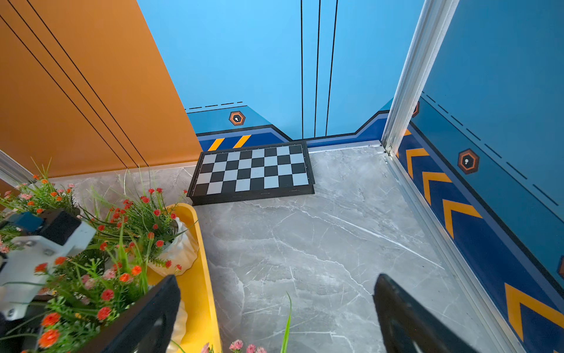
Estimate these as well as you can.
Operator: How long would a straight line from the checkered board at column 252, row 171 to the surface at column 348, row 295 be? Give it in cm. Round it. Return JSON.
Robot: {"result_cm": 33}
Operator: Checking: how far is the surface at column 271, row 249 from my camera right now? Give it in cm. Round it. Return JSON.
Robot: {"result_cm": 42}
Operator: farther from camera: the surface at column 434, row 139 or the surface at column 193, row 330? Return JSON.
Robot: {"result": "surface at column 434, row 139"}
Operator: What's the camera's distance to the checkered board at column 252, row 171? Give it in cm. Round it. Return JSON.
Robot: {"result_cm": 52}
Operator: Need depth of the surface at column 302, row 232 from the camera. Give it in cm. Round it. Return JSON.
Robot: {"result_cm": 43}
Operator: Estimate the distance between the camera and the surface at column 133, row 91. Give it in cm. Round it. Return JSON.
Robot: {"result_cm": 50}
